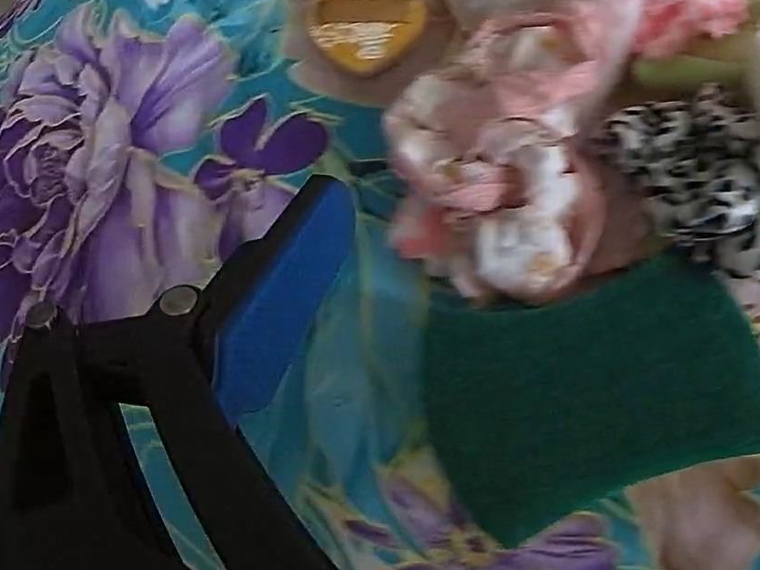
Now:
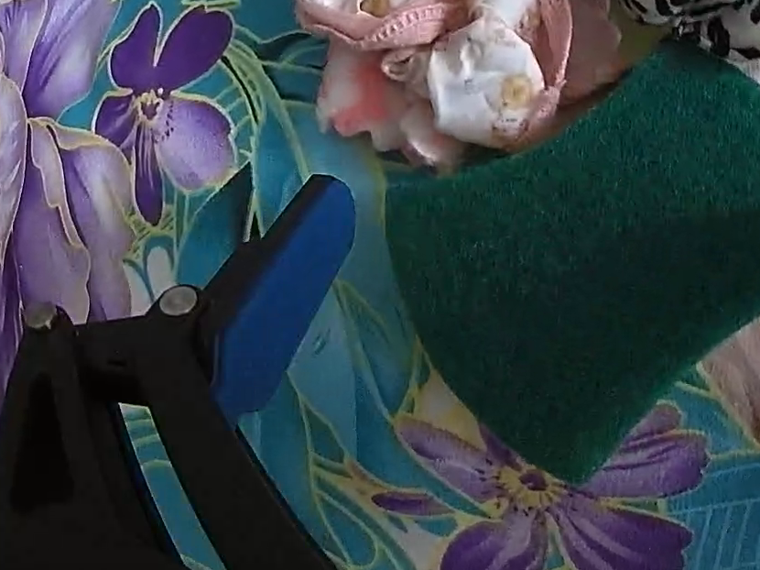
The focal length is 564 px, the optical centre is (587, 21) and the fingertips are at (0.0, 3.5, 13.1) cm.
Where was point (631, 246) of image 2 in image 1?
[598, 394]
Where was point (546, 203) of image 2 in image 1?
[543, 349]
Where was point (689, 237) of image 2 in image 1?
[645, 399]
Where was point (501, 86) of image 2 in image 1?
[533, 257]
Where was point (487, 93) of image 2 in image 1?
[521, 259]
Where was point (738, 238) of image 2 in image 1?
[684, 408]
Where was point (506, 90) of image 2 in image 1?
[536, 261]
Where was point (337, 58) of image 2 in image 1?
[412, 197]
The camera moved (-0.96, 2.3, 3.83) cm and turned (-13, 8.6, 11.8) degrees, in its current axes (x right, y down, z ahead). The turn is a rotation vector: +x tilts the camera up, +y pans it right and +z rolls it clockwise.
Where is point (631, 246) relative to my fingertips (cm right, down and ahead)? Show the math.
Match in image 1: (598, 394)
Lens distortion: too large to triangulate
Depth by eye ~ 11.0 cm
Right of the camera ~ 0.9 cm
Down from the camera ~ 4.7 cm
Offset = (right, down, depth) - fingertips = (0.9, 4.7, 11.0) - (0.0, 3.5, 13.1) = (0.9, 1.2, -2.1) cm
Between the fingers? yes
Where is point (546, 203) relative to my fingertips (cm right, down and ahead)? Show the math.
Match in image 1: (543, 349)
Lens distortion: too large to triangulate
Depth by eye ~ 11.4 cm
Right of the camera = (x - centre x) * depth / focal length = (546 - 587) * 11.4 / 564 = -0.8 cm
Down from the camera = (y - centre y) * depth / focal length = (203 - 21) * 11.4 / 564 = 3.7 cm
Offset = (right, down, depth) - fingertips = (-0.8, 3.7, 11.4) - (0.0, 3.5, 13.1) = (-0.8, 0.2, -1.7) cm
Between the fingers? yes
